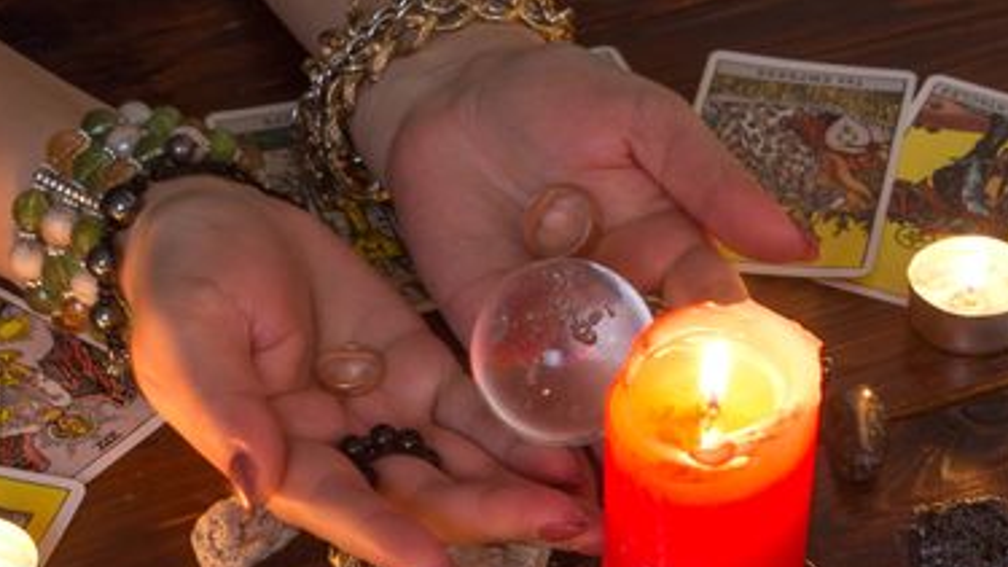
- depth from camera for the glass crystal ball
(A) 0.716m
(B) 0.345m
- A
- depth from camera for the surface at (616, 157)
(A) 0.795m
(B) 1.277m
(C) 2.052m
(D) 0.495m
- A
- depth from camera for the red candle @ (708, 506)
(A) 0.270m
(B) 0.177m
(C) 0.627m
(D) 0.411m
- C
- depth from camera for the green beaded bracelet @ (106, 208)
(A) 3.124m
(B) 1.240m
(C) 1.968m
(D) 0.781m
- D
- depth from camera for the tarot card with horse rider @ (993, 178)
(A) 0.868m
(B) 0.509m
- A
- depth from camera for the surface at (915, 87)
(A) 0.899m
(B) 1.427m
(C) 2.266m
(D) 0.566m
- A
